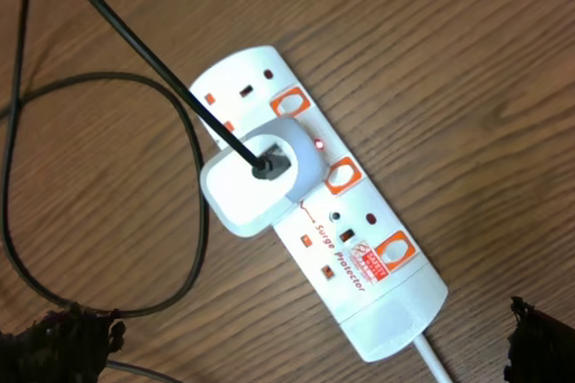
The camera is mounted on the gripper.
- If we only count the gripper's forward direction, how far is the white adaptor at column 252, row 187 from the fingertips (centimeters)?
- About 13.2 cm, forward only.
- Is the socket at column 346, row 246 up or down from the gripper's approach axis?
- For pointing at the socket at column 346, row 246, the required vertical shift in the gripper's frame is down.
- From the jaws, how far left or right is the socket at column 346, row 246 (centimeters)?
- 2.0 cm to the right or so.
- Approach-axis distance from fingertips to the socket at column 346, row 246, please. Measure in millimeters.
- 138 mm.
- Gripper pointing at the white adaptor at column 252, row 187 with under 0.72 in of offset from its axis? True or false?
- false
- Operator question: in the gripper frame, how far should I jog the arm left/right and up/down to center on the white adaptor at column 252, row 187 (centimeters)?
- You'd move 3.2 cm to the left and 2.9 cm down.
